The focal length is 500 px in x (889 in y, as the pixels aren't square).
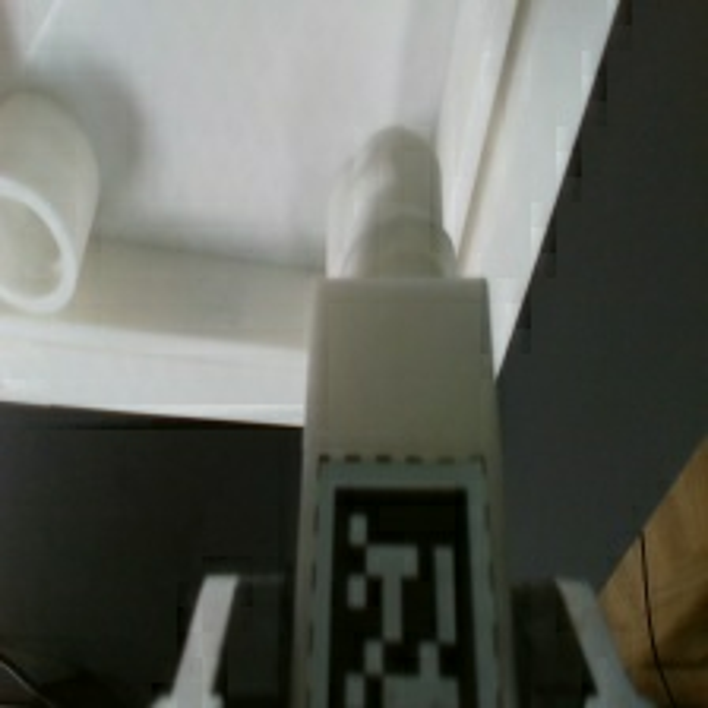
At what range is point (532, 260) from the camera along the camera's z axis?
0.166 m

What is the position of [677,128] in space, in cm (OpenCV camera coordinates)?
(11.6, -4.5, 18.2)

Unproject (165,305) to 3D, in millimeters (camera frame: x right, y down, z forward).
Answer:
(-72, -9, 186)

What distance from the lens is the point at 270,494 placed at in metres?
0.277

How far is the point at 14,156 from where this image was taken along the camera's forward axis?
0.498 ft

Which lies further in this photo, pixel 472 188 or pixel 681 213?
pixel 681 213

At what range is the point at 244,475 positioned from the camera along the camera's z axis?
0.268 meters

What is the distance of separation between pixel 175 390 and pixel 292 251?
0.177 feet

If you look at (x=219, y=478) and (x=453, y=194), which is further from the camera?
(x=219, y=478)

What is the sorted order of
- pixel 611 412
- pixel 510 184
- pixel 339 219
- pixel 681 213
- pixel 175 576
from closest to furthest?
pixel 510 184, pixel 339 219, pixel 681 213, pixel 611 412, pixel 175 576

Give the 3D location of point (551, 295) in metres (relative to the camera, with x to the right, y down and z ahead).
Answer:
(0.084, -0.013, 0.217)

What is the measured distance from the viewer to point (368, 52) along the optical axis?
16.3 centimetres

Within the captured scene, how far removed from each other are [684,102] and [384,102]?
0.350 ft

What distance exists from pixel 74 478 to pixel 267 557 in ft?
0.356

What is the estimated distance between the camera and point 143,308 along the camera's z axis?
18.3 cm

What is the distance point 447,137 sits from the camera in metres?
0.172

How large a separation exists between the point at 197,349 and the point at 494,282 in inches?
4.23

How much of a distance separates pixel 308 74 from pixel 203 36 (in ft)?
0.109

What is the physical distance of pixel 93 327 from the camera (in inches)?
7.00

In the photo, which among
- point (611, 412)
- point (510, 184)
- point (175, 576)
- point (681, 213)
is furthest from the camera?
point (175, 576)

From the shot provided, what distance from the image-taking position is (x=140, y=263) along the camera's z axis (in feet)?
0.626

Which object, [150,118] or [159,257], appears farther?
[159,257]

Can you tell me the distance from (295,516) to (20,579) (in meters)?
0.174
